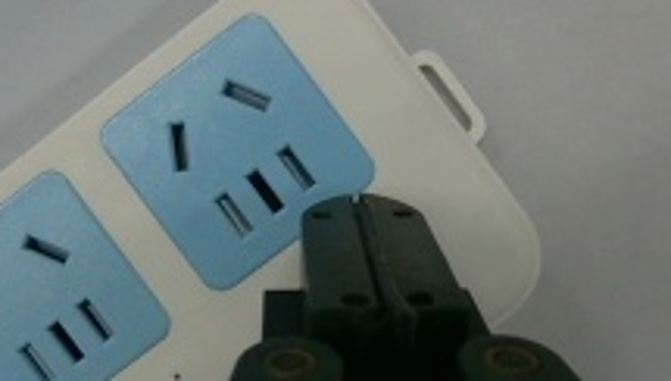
Do you have the white power strip in sight? Yes or no?
yes
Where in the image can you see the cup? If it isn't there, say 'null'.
null
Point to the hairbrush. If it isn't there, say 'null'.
null
